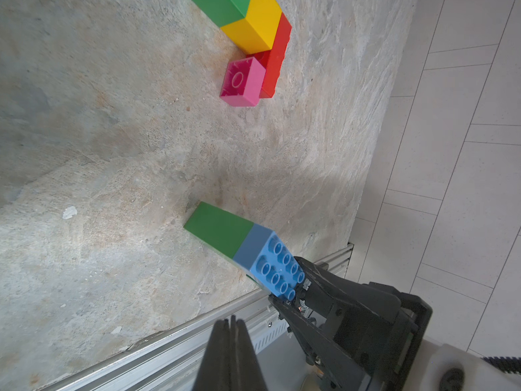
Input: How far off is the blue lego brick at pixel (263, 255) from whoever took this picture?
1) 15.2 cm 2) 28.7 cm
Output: 1
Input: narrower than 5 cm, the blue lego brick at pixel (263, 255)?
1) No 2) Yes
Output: 2
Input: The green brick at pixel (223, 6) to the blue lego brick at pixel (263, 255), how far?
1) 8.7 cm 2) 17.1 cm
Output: 2
